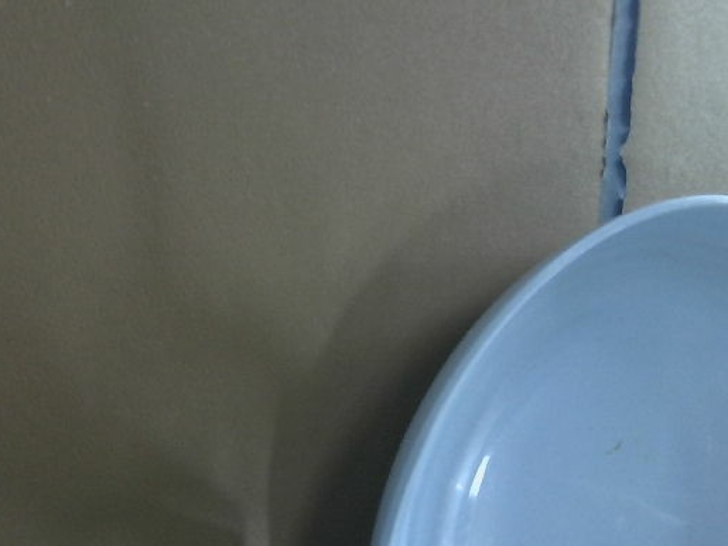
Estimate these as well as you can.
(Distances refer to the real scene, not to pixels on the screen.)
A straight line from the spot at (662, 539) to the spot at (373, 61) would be 7.4 inches long.
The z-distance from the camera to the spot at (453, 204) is 9.6 inches.
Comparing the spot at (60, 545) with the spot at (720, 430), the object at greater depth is the spot at (720, 430).
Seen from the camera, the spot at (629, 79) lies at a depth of 11.1 inches.
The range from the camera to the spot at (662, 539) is 8.6 inches.
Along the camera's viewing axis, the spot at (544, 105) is 10.4 inches out.
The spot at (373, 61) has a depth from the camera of 9.0 inches.
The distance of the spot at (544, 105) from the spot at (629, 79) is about 1.9 inches.
